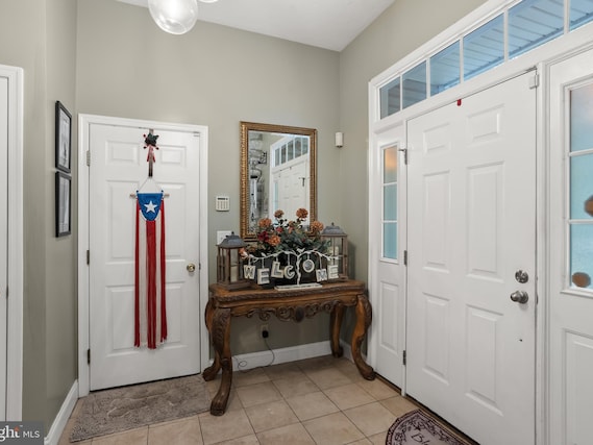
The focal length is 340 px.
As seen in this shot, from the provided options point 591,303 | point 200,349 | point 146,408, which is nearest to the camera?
point 591,303

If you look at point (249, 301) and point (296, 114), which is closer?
point (249, 301)

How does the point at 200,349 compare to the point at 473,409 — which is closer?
the point at 473,409

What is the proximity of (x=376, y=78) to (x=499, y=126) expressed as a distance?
128 centimetres

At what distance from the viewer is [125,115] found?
2688 millimetres

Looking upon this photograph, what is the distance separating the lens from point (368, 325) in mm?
2786

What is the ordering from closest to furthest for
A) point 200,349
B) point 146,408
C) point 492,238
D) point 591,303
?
1. point 591,303
2. point 492,238
3. point 146,408
4. point 200,349

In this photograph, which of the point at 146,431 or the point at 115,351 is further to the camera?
the point at 115,351

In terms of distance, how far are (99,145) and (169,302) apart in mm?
1350

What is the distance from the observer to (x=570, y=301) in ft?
4.90

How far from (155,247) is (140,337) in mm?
728

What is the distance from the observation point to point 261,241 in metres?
2.69

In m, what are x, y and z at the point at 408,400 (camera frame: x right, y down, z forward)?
(0.82, 1.30, 2.44)

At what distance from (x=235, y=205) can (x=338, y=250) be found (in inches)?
39.5

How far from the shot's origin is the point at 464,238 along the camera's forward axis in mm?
2028

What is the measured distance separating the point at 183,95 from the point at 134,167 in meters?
0.73

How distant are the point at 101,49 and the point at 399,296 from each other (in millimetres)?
2972

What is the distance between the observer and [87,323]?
2.61 metres

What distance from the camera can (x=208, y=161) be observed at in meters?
2.93

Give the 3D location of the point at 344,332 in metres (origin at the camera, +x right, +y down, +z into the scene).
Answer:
(0.47, 1.08, 3.29)

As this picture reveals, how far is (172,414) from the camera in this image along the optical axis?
91.0 inches

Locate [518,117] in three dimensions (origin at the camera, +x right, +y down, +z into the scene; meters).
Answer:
(1.14, -0.54, 1.69)

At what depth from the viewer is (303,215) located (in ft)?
9.38
